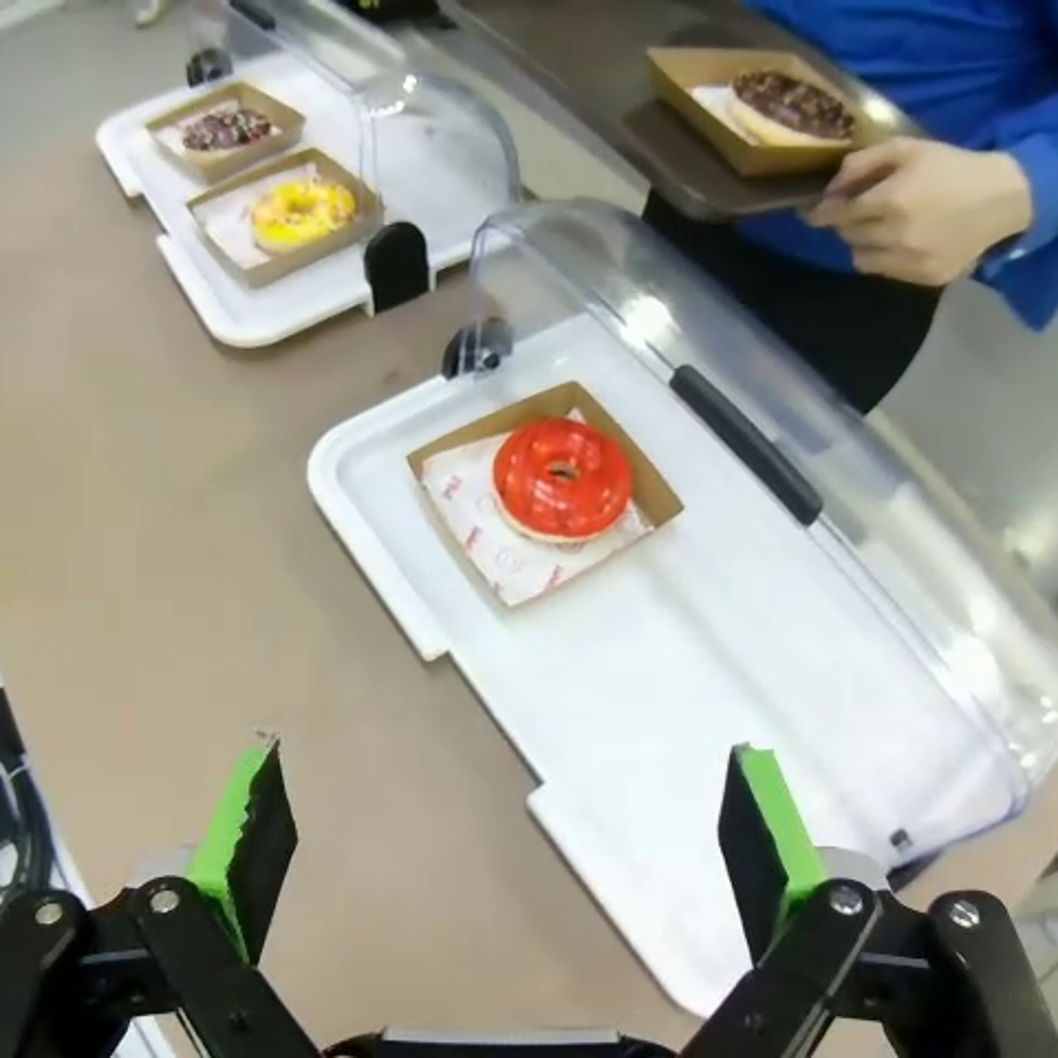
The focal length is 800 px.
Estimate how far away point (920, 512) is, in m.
0.353
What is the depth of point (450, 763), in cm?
46.0
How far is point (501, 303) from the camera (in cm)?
52.6
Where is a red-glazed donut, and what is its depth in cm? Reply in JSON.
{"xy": [560, 472], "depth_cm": 52.4}
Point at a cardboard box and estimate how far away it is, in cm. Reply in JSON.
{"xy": [208, 166], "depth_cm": 69.4}
